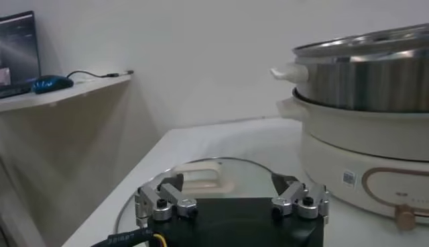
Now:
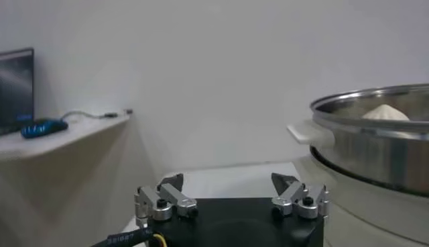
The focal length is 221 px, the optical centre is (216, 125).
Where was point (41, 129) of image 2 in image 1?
[48, 84]
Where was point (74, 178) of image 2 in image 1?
[83, 137]
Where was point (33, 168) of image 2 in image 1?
[46, 129]
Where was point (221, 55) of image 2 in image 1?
[216, 10]
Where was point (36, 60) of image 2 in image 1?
[37, 23]
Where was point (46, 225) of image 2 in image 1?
[64, 180]
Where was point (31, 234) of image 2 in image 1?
[51, 188]
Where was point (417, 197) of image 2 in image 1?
[373, 114]
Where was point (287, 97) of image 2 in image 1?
[283, 52]
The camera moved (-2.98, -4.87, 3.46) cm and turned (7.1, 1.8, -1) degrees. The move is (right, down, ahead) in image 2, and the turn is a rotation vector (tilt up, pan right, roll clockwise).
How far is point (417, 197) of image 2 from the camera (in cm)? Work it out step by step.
In image 1: (373, 114)
Lens distortion: small
Without the rotation = (373, 114) rotated by (-7.1, -1.8, 1) degrees = (363, 144)
Parallax in x = 363 - 417 = -54 px
Pixels from centre = 363 - 216 = 147 px
Depth = (focal length * move right - pixels from centre * move ahead) / parallax = (221 * (-2.98) - 147 * 3.46) / (-54) = (-658.58 - 508.62) / (-54) = -1167.2 / (-54) = 21.6 cm
